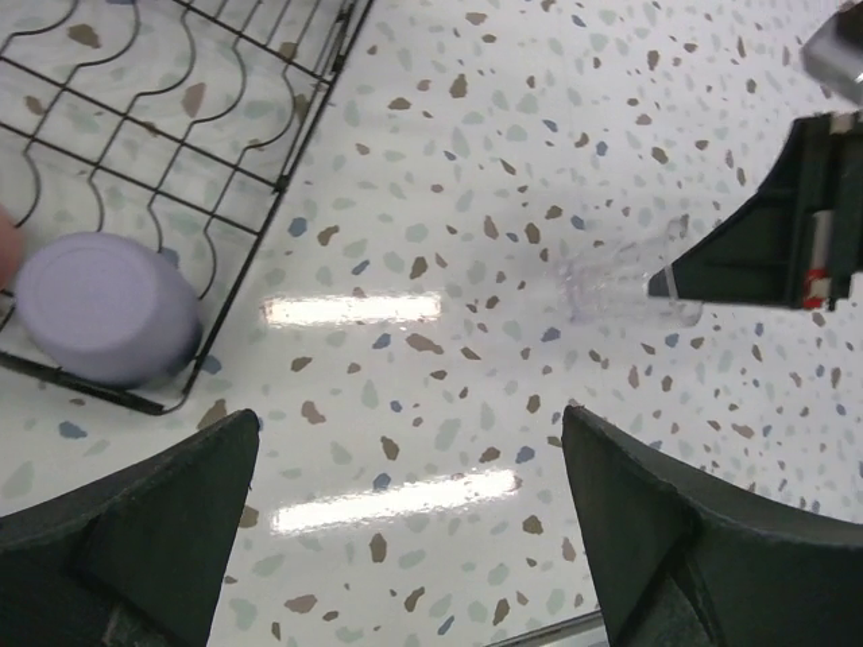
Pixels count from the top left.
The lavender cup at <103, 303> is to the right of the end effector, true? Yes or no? no
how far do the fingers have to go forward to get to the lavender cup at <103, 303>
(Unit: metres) 0.072 m
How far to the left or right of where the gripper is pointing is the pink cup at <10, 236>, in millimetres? 231 mm left
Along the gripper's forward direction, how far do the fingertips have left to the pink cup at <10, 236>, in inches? 6.0 in
